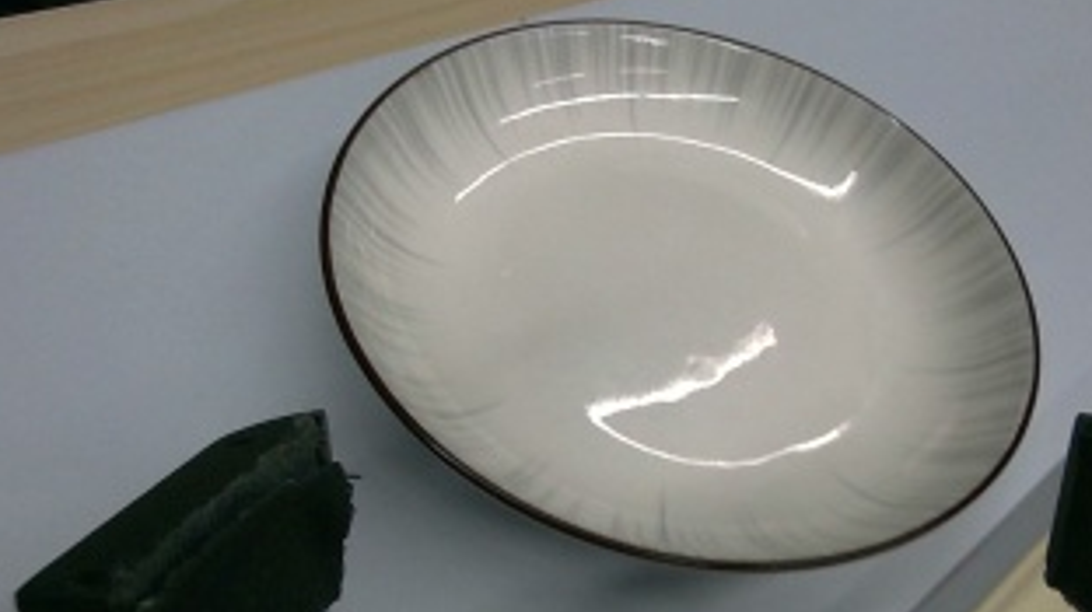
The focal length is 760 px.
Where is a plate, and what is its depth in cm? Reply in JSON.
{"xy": [673, 278], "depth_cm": 23.0}
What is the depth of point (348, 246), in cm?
17.6
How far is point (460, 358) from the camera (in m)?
0.19
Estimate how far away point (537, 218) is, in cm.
22.5
